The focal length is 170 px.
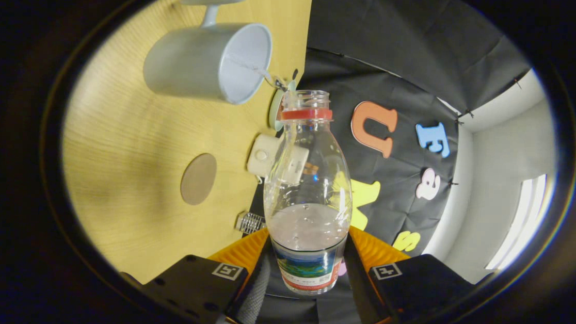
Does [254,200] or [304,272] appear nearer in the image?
[304,272]

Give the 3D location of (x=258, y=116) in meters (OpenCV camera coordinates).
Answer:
(-0.087, -0.148, 0.469)

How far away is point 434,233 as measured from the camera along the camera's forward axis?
951 millimetres

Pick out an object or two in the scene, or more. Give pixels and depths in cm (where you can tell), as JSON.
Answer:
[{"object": "white cup", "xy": [208, 62]}, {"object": "round brown coaster", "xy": [198, 178], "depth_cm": 27.4}, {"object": "clear plastic bottle", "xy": [307, 183]}, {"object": "black cloth wall", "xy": [385, 44], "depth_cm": 63.6}, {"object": "wooden table", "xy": [128, 142]}]

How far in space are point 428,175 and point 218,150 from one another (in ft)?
4.208

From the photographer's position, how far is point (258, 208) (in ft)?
2.556

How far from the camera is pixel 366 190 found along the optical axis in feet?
2.753

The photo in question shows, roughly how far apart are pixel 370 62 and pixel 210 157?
1124 millimetres

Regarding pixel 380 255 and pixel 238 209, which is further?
pixel 238 209

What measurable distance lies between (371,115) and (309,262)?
969 mm

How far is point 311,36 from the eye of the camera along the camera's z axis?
730 mm

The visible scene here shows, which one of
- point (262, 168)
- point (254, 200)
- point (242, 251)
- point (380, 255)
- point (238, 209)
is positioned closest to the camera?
point (380, 255)

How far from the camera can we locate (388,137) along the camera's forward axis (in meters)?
0.864

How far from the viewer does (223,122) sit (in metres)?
0.300

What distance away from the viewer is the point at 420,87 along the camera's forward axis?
86.5cm

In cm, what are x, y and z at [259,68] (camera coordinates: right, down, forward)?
(-3.2, -10.9, 14.8)

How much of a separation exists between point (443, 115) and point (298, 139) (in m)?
1.618

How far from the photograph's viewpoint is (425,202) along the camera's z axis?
35.31 inches
